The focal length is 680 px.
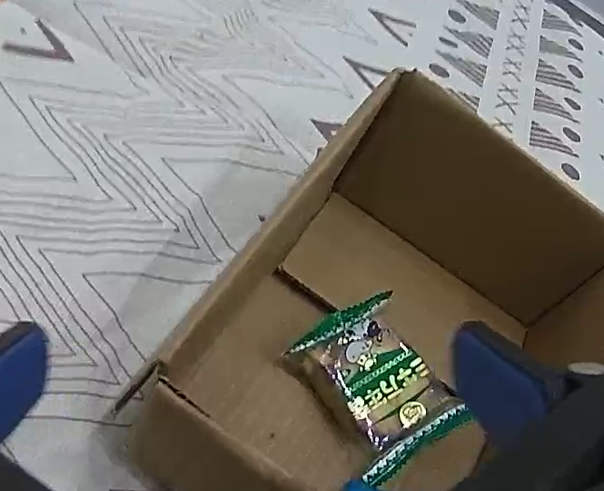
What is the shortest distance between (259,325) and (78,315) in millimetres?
85

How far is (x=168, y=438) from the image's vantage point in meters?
0.216

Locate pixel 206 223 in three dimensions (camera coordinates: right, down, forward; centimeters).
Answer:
(-4.9, -1.1, 34.8)

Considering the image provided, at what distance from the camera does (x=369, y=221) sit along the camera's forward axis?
1.250 ft

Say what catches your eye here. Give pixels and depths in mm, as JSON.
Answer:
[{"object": "patterned blanket", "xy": [44, 105], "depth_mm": 352}, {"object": "green snack packet", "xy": [373, 379], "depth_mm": 300}]

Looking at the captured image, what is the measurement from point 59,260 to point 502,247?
226 mm

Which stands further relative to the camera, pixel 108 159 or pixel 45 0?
pixel 45 0

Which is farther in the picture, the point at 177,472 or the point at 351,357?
the point at 351,357

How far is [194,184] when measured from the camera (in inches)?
14.12

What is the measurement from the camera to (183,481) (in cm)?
23.3

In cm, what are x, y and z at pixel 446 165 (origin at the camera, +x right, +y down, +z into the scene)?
(7.4, -4.0, 34.0)

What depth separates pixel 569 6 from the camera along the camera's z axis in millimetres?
1530

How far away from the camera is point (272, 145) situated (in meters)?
0.396

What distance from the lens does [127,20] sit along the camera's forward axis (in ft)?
1.337

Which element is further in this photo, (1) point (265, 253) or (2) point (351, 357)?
(2) point (351, 357)

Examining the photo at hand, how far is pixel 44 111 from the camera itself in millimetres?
350

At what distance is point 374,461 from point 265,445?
0.049 m

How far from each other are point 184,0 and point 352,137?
22.3 cm
